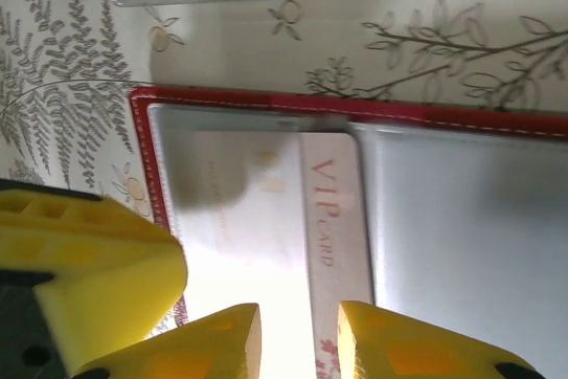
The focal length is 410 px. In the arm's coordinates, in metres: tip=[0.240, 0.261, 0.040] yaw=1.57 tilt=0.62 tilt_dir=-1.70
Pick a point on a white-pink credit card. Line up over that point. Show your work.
White-pink credit card: pixel (272, 219)
Spot straight below the gripper: (356, 263)
Offset right in the image ≈ -0.029 m
Offset up in the image ≈ 0.006 m
Image right, in the arm's axes = (cos(yaw), sin(yaw)) = (cos(1.57), sin(1.57)) = (0.001, 1.000)
Image up, in the arm's axes = (-sin(yaw), cos(yaw)) = (-1.000, 0.001)
Move = offset right × image right + offset up × image up = -0.029 × (0.001, 1.000) + 0.006 × (-1.000, 0.001) = (-0.006, -0.029) m
Goal = tip + move = (0.240, 0.261) + (-0.006, -0.029) = (0.234, 0.232) m
Length of the move = √((-0.006)² + (-0.029)²) = 0.030 m
Lined up before the move (within 0.02 m)? 0.030 ≥ 0.02, so no
